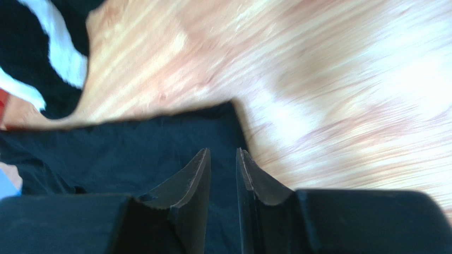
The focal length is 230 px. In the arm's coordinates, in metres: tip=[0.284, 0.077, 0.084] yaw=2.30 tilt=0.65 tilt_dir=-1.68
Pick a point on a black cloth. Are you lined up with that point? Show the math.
Black cloth: at (115, 157)
Going straight down, the gripper lands at: (259, 116)
Gap right in the image ≈ -0.198 m
Gap up in the image ≈ -0.088 m
Image right, in the arm's axes = (cos(yaw), sin(yaw)) = (cos(2.30), sin(2.30)) = (-0.666, 0.746)
Image up, in the arm's axes = (-sin(yaw), cos(yaw)) = (-0.746, -0.666)
Move = gap right × image right + gap up × image up = -0.198 × (-0.666, 0.746) + (-0.088) × (-0.746, -0.666) = (0.198, -0.089) m
New position = tip + move = (0.284, 0.077) + (0.198, -0.089) = (0.482, -0.012) m
Length of the move = √(0.198² + (-0.089)²) = 0.217 m
Lined up (within 0.02 m)? 0.217 ≥ 0.02, so no
